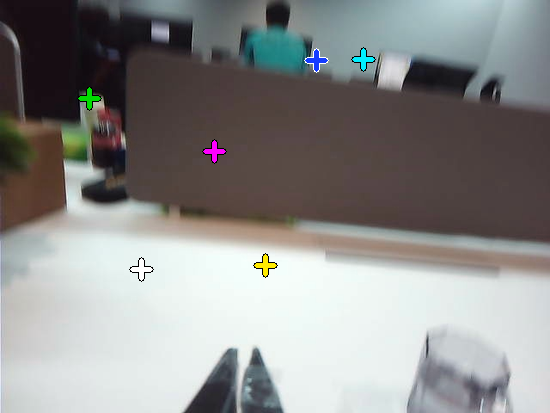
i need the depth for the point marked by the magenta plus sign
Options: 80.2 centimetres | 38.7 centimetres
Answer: 80.2 centimetres
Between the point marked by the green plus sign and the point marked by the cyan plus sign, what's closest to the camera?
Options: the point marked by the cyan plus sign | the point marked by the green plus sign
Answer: the point marked by the green plus sign
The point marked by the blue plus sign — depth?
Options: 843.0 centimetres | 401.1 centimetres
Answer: 401.1 centimetres
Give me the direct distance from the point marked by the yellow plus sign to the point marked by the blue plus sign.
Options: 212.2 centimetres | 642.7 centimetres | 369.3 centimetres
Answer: 369.3 centimetres
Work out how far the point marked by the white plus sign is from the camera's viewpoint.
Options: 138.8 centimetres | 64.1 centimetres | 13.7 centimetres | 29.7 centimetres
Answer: 64.1 centimetres
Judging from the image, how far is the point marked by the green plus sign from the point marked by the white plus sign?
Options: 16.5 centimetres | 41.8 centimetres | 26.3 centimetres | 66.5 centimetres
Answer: 66.5 centimetres
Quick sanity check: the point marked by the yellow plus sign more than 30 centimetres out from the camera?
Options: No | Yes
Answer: Yes
